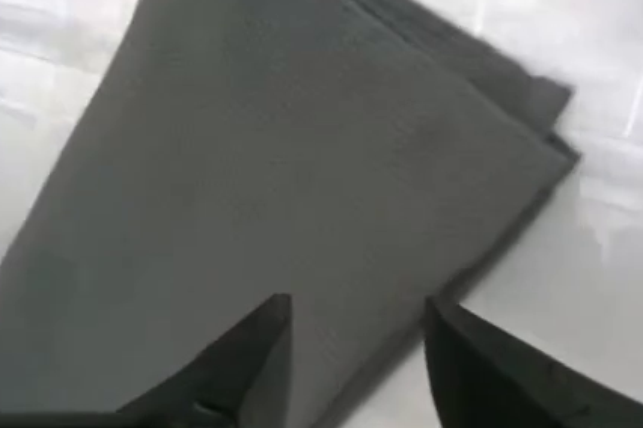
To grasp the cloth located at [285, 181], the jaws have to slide left.
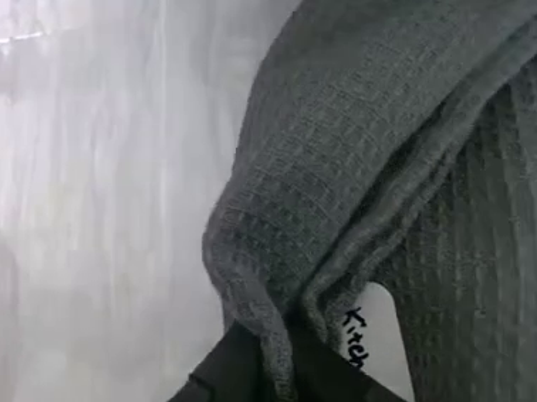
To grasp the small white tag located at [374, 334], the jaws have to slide right.
